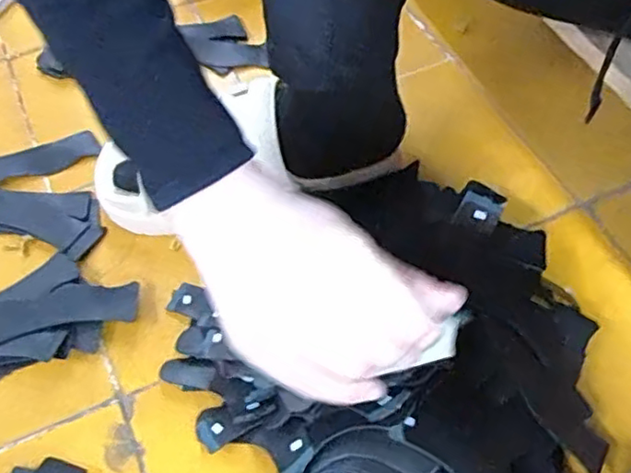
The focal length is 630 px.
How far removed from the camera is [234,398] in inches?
16.89

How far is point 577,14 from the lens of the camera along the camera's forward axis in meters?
0.403

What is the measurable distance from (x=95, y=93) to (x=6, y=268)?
0.875ft

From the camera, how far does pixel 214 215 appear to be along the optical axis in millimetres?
295

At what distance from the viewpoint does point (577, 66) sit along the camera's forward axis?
63.0cm

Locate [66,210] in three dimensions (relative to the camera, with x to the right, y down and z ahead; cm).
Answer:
(-21.1, -2.2, 52.3)

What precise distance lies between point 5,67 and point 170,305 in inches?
13.39

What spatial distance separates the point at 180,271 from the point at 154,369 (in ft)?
0.270

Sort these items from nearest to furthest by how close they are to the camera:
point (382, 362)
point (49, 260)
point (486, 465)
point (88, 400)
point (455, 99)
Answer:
point (382, 362)
point (486, 465)
point (88, 400)
point (49, 260)
point (455, 99)

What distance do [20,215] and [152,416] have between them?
0.216m

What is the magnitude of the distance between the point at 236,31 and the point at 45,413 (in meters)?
0.412

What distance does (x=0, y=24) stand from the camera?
65.3 centimetres

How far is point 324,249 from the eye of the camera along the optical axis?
275 mm

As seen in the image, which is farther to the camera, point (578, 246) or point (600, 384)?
point (578, 246)

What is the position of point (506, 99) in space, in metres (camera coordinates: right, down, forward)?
(0.189, -0.136, 0.646)

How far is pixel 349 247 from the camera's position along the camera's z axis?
0.885 ft

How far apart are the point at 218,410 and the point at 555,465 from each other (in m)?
0.221

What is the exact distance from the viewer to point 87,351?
0.454 m

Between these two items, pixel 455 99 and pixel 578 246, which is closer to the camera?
pixel 578 246

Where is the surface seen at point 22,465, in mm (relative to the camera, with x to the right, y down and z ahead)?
(-199, 156, 413)

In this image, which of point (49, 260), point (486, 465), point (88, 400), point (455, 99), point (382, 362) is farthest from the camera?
point (455, 99)

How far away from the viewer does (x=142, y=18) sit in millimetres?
287

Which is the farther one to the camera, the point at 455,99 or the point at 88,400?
the point at 455,99
